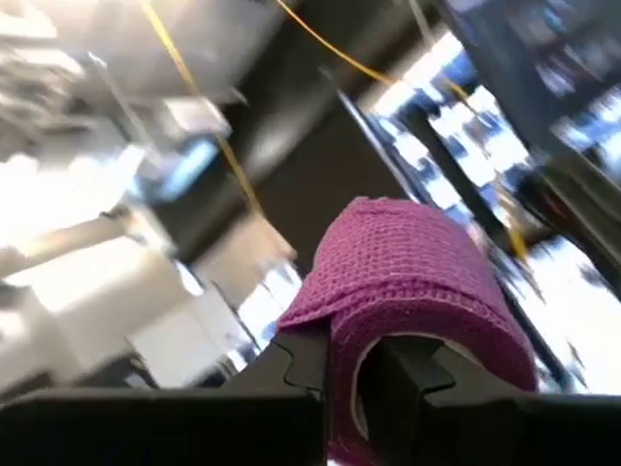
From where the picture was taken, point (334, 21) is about 3.21 meters away.
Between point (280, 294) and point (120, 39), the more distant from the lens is point (280, 294).
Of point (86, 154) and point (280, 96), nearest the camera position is point (86, 154).
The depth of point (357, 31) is 3.15 meters.
